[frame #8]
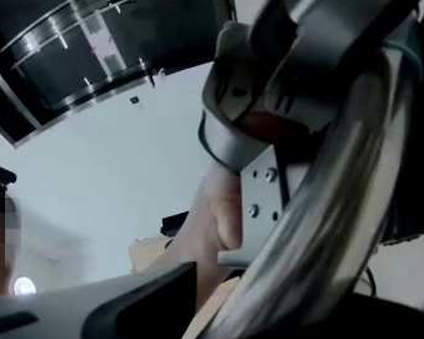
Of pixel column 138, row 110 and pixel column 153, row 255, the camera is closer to pixel column 153, row 255.
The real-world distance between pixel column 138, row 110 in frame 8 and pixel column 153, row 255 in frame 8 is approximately 158 cm.
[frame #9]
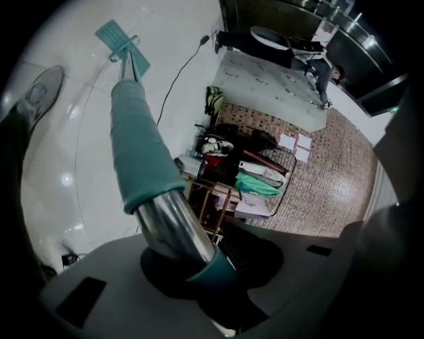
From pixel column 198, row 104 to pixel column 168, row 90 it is 52 cm.
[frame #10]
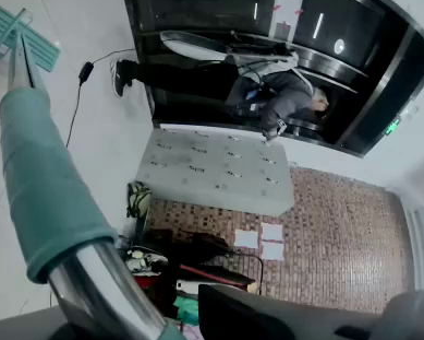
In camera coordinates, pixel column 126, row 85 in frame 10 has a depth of 121 cm.
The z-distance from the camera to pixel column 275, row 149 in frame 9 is 125 cm.
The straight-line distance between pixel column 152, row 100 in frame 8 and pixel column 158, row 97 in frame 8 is 8 cm.
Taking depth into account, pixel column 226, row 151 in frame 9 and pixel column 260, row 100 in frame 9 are 87 cm apart.
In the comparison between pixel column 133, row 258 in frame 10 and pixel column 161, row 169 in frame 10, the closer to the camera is pixel column 133, row 258 in frame 10.
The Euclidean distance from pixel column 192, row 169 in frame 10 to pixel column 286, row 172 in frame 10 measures 114 cm.
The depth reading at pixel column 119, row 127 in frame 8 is 208 cm.
